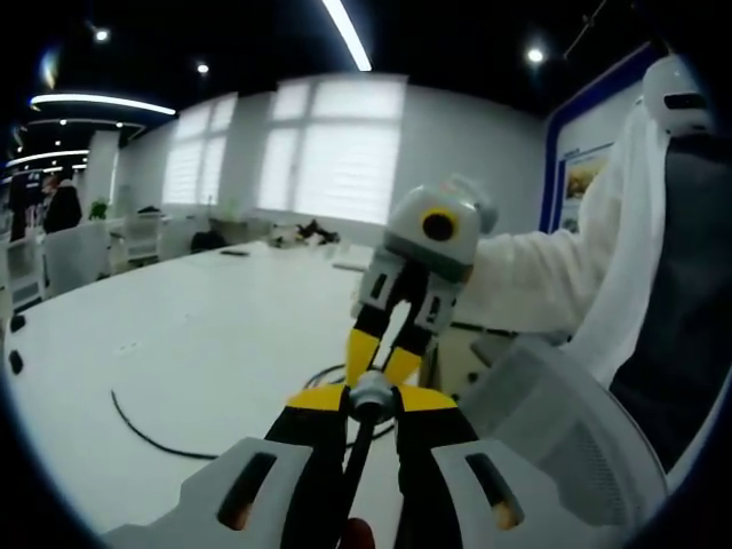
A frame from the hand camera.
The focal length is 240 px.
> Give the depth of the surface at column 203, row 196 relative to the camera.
Roughly 262.3 cm from the viewpoint.
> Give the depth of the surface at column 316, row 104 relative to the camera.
Roughly 217.4 cm from the viewpoint.
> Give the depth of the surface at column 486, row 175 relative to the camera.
Roughly 208.6 cm from the viewpoint.
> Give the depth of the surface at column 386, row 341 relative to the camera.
Roughly 61.3 cm from the viewpoint.
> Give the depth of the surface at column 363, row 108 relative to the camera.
Roughly 212.5 cm from the viewpoint.
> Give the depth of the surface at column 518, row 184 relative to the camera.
Roughly 202.2 cm from the viewpoint.
